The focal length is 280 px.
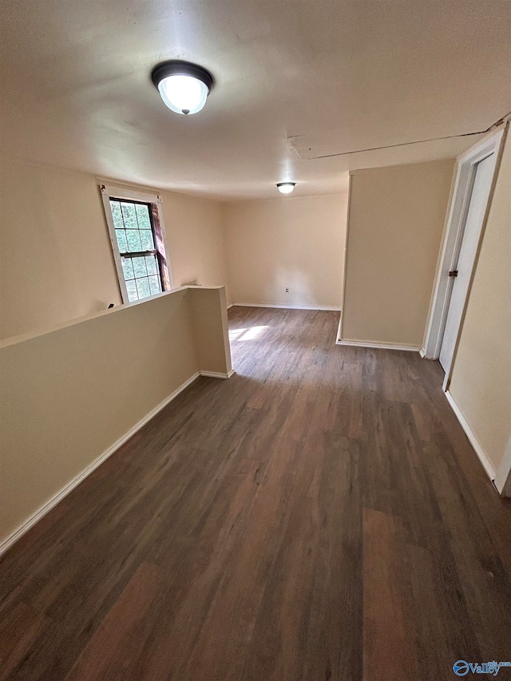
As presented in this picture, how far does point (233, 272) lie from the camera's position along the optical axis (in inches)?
248

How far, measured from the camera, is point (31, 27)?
34.1 inches

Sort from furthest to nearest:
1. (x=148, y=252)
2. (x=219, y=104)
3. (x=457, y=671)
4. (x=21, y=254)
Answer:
(x=148, y=252)
(x=21, y=254)
(x=219, y=104)
(x=457, y=671)

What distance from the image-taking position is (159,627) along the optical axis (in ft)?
3.85

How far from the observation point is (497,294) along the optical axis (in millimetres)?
1906

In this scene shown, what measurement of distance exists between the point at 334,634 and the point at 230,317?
15.9 ft

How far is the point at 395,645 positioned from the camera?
3.59 feet

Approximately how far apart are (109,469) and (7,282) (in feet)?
5.81

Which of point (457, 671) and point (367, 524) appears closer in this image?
point (457, 671)

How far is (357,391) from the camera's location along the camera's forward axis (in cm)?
282

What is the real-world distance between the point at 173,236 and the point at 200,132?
2.76m

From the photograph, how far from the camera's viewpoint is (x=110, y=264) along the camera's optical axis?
3303 mm

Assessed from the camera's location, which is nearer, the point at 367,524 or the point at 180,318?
the point at 367,524

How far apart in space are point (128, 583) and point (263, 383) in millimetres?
1990

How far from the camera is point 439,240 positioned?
10.6 feet

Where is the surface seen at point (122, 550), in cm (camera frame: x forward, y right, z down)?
(148, -71, 111)

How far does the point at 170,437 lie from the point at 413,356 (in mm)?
3043

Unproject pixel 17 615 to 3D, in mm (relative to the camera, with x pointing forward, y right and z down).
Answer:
(1229, -1053, 1217)

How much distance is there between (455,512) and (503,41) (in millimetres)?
2174

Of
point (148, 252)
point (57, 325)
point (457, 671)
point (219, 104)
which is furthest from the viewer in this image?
point (148, 252)

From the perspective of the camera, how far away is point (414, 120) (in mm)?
1757

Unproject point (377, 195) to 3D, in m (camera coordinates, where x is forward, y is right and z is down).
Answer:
(3.29, 1.44, -1.71)
